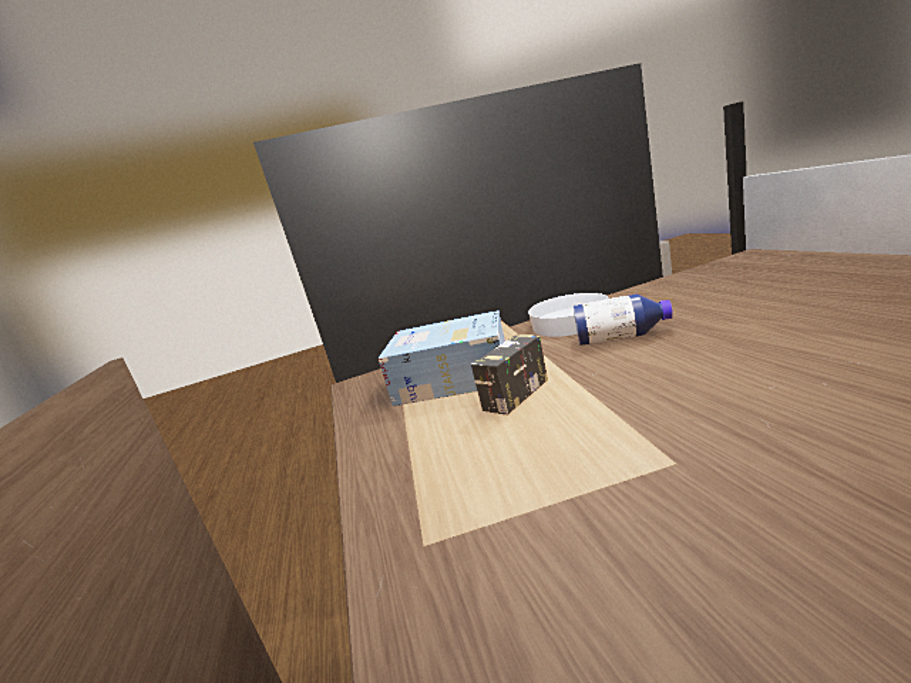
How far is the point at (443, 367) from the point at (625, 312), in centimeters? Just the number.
30

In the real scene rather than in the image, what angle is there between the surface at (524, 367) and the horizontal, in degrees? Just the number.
90

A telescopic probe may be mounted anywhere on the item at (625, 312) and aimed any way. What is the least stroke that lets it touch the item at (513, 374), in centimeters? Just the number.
11

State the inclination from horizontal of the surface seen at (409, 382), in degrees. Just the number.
90

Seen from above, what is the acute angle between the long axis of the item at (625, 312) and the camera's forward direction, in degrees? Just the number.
76

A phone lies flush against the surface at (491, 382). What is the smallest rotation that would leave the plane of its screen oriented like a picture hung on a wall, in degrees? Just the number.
1

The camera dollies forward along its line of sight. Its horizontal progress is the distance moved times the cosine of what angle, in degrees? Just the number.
17

